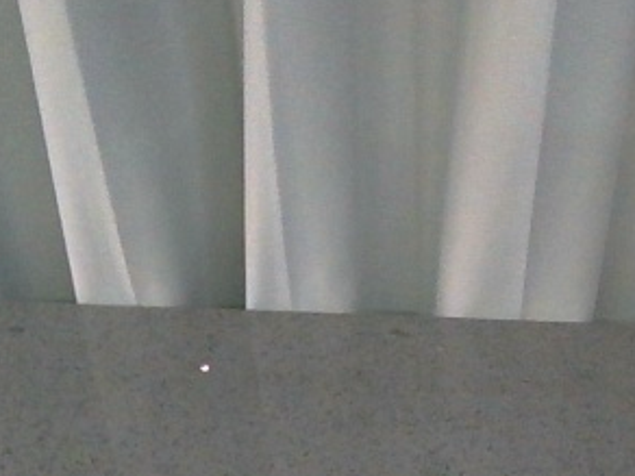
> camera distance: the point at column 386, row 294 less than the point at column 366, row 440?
no
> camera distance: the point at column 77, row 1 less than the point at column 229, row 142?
yes
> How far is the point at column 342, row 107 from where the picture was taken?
597 millimetres
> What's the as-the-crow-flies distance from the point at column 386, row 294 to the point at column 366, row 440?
182 millimetres
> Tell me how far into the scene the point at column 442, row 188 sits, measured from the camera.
634 millimetres
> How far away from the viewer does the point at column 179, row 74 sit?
631 millimetres
